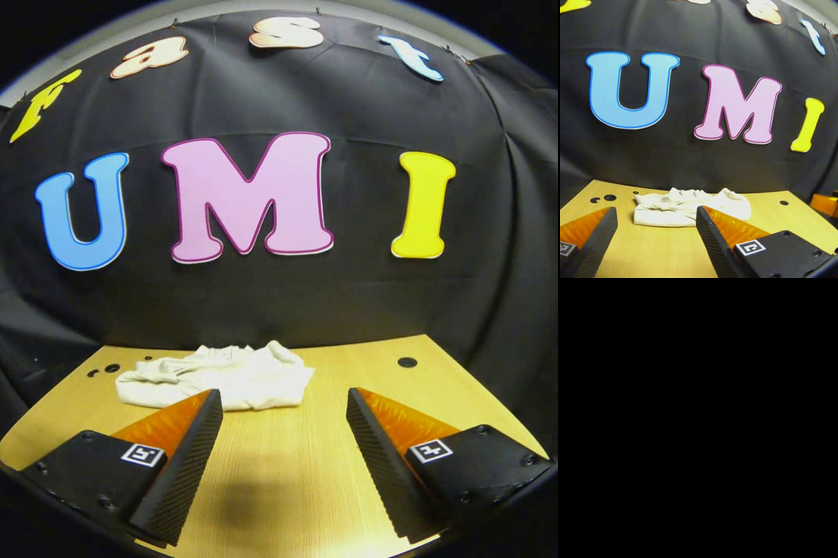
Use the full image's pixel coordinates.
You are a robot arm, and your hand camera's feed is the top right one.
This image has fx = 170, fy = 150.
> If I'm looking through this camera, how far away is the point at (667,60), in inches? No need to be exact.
Its depth is about 20in.
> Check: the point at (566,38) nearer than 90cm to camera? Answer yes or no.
Yes
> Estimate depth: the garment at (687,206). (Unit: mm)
That's 619mm.
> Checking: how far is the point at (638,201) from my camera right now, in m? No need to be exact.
Its depth is about 0.58m.
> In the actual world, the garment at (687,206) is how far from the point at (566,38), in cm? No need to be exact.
My estimate is 95cm.
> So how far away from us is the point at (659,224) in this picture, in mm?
Its depth is about 467mm.
